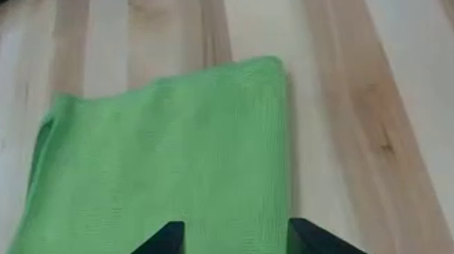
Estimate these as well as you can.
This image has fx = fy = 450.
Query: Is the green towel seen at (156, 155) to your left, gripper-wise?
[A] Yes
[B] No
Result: A
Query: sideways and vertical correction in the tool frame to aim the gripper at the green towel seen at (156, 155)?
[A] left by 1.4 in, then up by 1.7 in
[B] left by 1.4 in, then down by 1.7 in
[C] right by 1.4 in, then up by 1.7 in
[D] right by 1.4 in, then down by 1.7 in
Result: B
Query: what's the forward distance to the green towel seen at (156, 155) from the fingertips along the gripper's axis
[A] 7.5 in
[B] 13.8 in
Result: A
